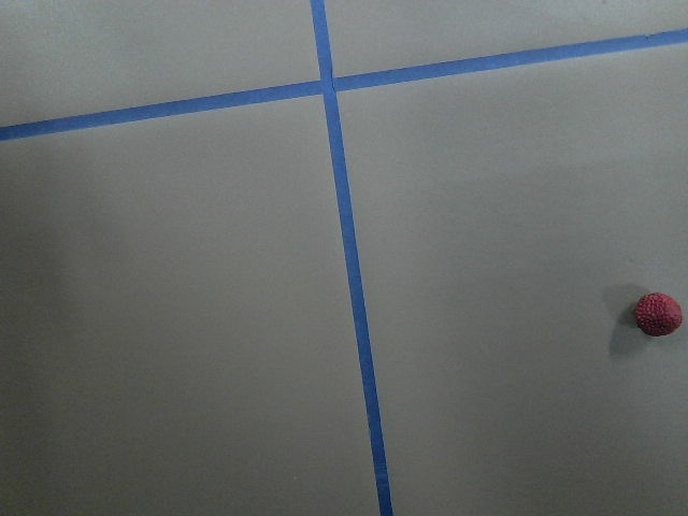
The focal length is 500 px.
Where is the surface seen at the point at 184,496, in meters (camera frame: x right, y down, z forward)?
(-0.125, 0.184, 0.390)

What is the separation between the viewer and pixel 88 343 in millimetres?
382

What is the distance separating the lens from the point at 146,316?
0.38 m

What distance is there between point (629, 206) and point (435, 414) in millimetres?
212

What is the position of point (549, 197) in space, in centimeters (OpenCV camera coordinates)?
(15.2, -4.7, 37.1)

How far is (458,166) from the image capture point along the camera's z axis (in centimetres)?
36.9

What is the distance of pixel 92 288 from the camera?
37.9 centimetres

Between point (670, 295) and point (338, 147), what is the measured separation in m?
0.27

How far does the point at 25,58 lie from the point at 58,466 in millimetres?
311

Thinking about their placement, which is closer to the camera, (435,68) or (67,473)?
(435,68)

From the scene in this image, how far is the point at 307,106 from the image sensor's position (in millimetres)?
368

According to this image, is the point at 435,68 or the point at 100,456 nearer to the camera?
the point at 435,68

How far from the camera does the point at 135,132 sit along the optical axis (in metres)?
0.37

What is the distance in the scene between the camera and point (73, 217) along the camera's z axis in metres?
0.38

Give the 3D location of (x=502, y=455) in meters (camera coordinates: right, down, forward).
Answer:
(0.121, 0.150, 0.385)

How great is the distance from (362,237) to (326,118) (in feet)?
0.30

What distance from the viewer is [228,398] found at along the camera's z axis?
0.38 metres

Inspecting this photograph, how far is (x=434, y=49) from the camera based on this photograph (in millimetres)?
363

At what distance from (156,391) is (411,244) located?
8.85 inches

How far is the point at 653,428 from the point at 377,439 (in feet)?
0.69
